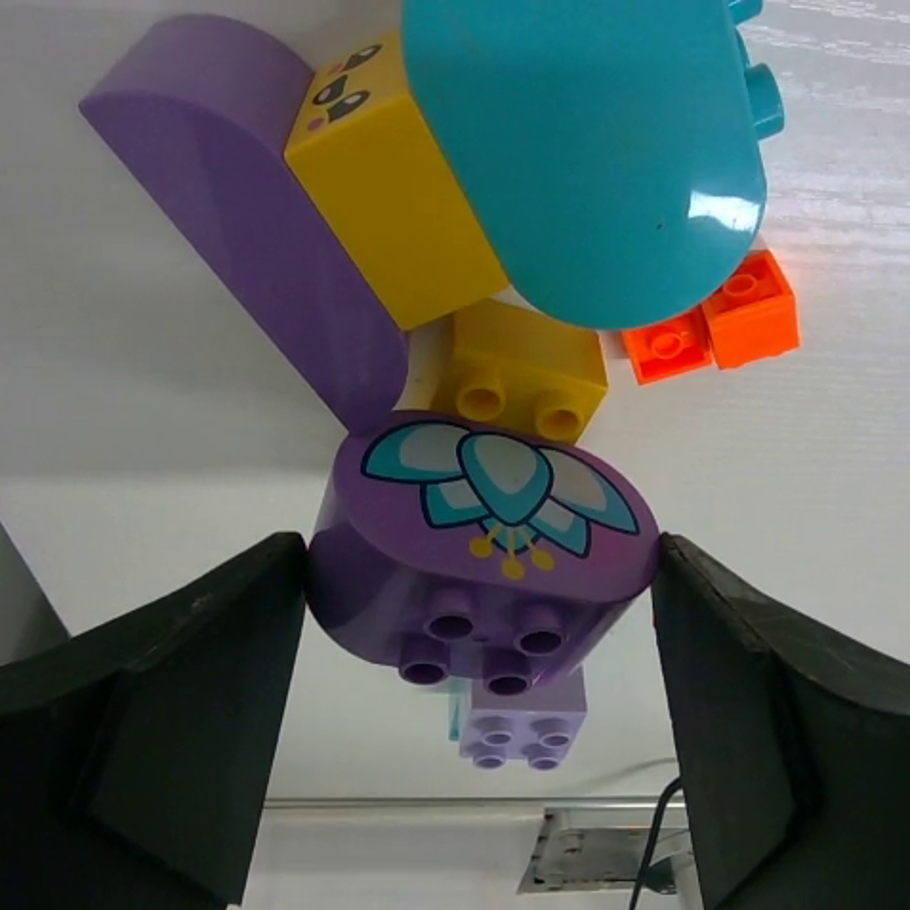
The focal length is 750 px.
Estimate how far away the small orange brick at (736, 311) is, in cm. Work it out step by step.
Real size ≈ 1.6 cm
Endpoints: (706, 321), (791, 295)
Size in pixels = √((791 − 706)² + (321 − 295)²) = 89 px
Distance = focal length × real size / size in pixels = 750 × 1.6 / 89 = 13.5 cm
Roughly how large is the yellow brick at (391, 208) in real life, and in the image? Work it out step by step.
Real size ≈ 4.1 cm
Endpoints: (328, 68), (440, 315)
Size in pixels = √((440 − 328)² + (315 − 68)²) = 271 px
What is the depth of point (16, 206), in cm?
13.6
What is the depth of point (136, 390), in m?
0.17
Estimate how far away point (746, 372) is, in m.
0.17
